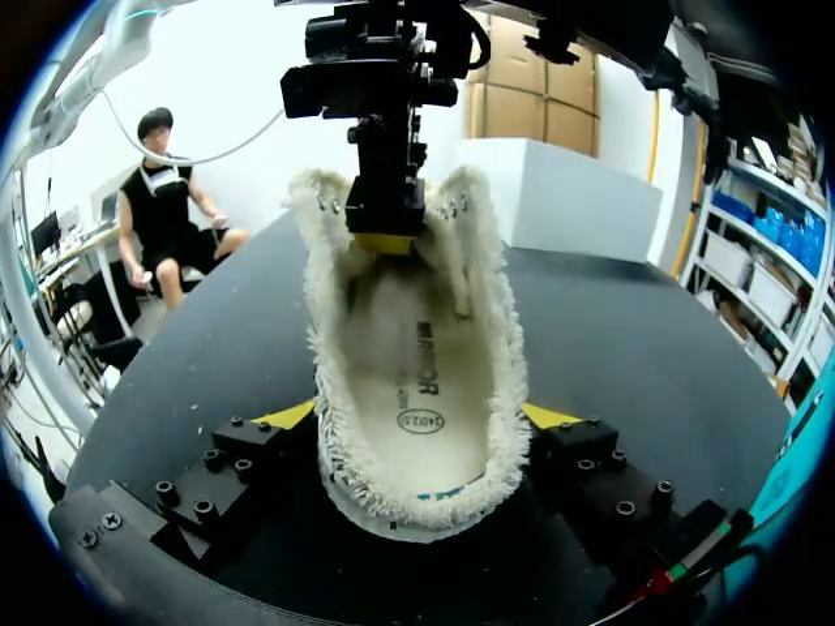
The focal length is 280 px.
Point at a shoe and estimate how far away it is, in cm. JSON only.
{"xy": [415, 333], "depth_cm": 13.7}
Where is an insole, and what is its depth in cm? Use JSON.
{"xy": [419, 365], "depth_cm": 12.2}
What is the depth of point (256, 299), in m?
0.203
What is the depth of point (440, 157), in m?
1.300
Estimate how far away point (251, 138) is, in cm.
114.3
